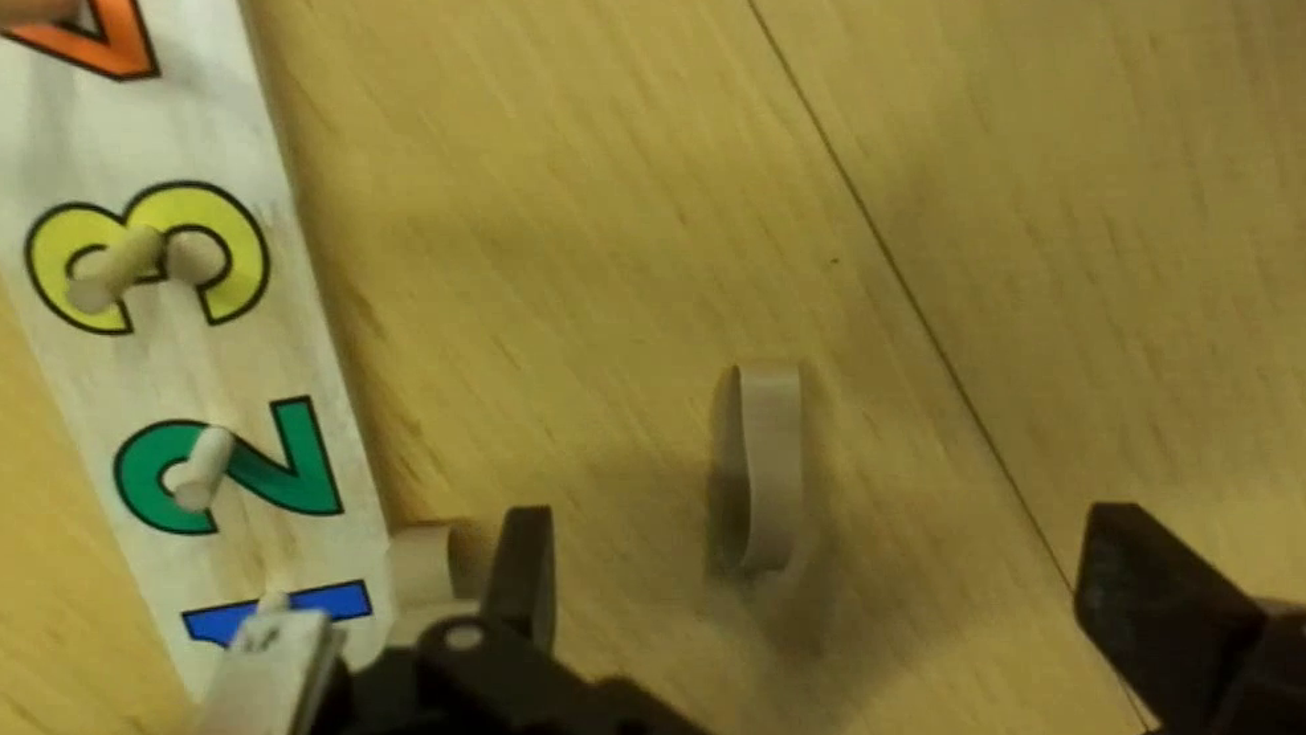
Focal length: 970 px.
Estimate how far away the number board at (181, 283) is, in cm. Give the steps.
Real size ≈ 5.5 cm
Edges: (31, 350), (302, 230)
Apparent size = sqrt((302 - 31)^2 + (350 - 230)^2) = 296 px
Depth = focal length * real size / apparent size = 970 * 5.5 / 296 = 18.0 cm
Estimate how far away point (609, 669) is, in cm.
24.8
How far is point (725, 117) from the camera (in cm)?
18.9
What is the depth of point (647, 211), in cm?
19.5
